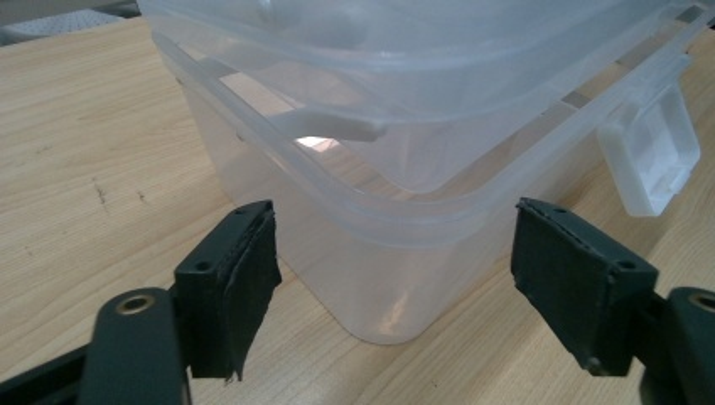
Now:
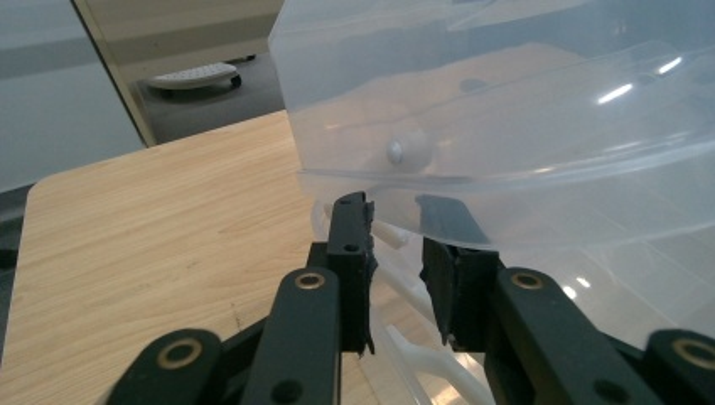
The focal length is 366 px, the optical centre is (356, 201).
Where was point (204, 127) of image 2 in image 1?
hidden
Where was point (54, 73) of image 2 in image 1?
out of view
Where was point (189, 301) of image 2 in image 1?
[39, 181]
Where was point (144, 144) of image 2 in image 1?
hidden
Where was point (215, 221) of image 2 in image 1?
[72, 111]
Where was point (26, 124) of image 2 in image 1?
out of view
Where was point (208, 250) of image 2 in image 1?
[63, 136]
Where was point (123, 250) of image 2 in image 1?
out of view
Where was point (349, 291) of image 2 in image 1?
on the gripper
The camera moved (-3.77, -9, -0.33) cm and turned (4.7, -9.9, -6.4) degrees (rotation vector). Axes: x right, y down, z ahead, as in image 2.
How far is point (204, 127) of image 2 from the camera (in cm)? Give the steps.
In image 1: hidden, so can't triangulate
Estimated depth: about 156.7 cm
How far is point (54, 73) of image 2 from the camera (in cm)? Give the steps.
In image 1: out of view, so can't triangulate
Estimated depth: about 106.8 cm
